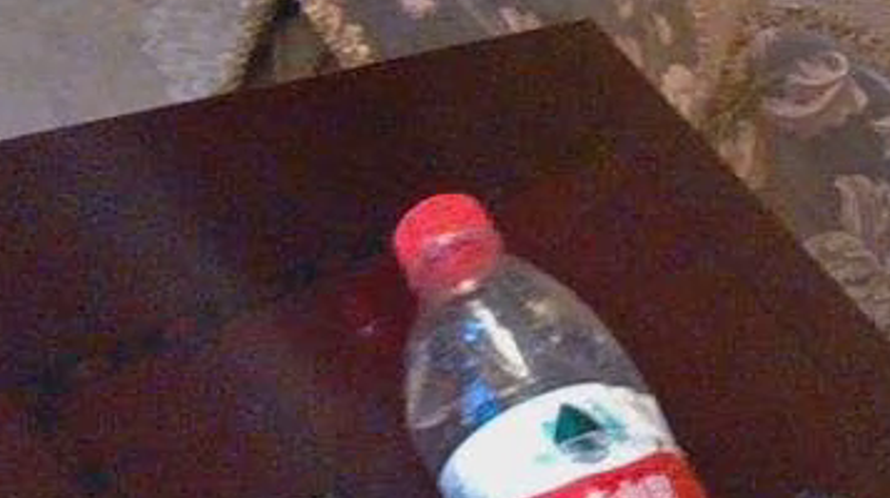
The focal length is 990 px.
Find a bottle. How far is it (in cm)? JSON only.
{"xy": [574, 496], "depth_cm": 23.9}
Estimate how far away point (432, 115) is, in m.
0.40
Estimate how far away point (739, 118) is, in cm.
138.3
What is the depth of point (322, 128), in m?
0.36
